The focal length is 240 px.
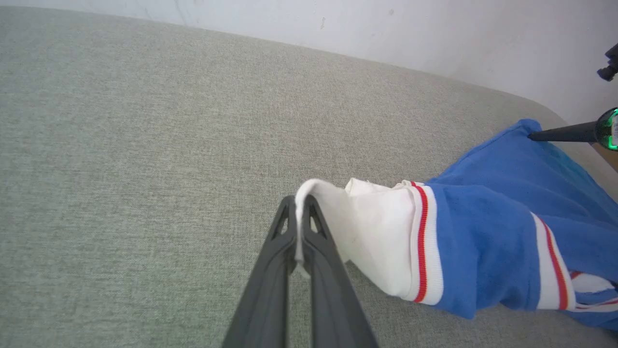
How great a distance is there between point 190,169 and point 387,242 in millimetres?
140

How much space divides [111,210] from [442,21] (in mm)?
603

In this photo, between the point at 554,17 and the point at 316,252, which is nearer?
the point at 316,252

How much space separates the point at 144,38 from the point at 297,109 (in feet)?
0.648

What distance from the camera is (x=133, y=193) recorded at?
0.485 ft

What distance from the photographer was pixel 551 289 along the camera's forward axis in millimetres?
135

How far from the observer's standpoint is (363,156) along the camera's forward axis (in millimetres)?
213

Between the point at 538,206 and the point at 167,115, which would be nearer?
the point at 167,115

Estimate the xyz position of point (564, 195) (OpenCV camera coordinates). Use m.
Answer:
(0.279, 0.012, 0.245)

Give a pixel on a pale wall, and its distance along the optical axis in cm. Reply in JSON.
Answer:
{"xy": [434, 38], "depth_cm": 48.1}

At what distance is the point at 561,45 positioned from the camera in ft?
1.669

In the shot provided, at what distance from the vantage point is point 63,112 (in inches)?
6.65

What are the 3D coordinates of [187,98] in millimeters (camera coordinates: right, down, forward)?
(-107, -75, 204)

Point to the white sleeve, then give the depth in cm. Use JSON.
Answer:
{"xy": [376, 232], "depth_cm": 14.3}

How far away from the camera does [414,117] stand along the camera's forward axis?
27.4 cm

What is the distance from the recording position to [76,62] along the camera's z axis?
205mm

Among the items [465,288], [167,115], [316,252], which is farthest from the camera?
[167,115]

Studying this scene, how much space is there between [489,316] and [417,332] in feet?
0.210

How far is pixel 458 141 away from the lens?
0.266 metres
